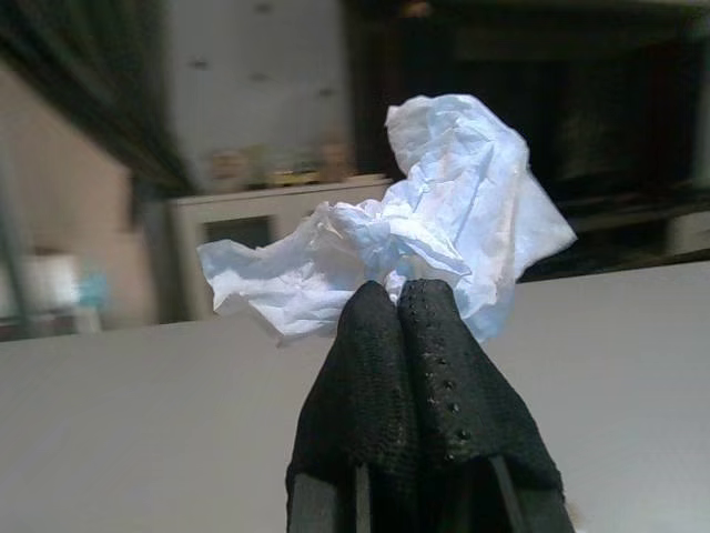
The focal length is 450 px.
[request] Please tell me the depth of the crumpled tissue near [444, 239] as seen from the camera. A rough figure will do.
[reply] 12 cm.
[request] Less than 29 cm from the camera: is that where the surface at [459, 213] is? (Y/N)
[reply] Y.
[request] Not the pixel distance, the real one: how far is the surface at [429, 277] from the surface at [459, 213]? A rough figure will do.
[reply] 3 cm.
